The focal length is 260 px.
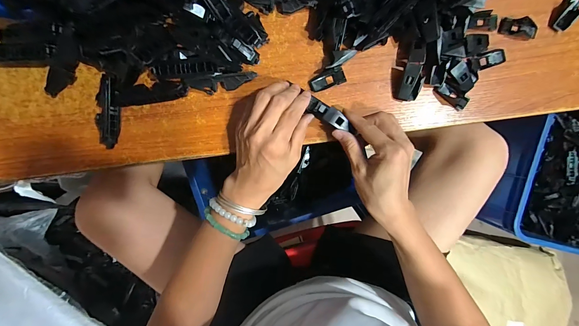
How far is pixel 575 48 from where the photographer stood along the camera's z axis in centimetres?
31.6

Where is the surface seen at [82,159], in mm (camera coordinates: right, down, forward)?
(-246, -4, 313)

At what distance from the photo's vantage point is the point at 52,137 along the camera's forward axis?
1.015 feet

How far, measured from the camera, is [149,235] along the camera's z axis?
0.375m

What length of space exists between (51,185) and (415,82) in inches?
27.14

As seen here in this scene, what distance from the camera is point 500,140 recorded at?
37.1 centimetres

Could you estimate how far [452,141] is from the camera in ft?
1.270

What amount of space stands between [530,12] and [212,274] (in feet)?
1.586

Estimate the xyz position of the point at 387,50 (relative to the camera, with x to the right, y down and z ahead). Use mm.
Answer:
(117, -134, 311)

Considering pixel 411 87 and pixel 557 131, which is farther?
pixel 557 131

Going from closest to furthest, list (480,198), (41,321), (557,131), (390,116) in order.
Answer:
1. (390,116)
2. (480,198)
3. (41,321)
4. (557,131)

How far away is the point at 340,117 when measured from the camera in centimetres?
29.2

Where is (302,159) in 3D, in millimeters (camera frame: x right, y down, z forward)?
(36, -9, 722)

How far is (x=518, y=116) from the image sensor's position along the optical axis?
1.054 feet

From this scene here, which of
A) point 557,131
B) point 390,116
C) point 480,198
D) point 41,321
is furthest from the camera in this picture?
point 557,131

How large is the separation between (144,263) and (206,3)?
346mm

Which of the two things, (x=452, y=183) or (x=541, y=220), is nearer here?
(x=452, y=183)

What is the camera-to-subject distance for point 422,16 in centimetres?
27.9

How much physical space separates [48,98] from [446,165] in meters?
0.524

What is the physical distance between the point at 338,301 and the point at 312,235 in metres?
0.340

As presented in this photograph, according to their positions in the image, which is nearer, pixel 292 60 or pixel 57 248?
pixel 292 60

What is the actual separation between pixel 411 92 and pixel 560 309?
3.772ft

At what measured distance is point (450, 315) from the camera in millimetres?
288
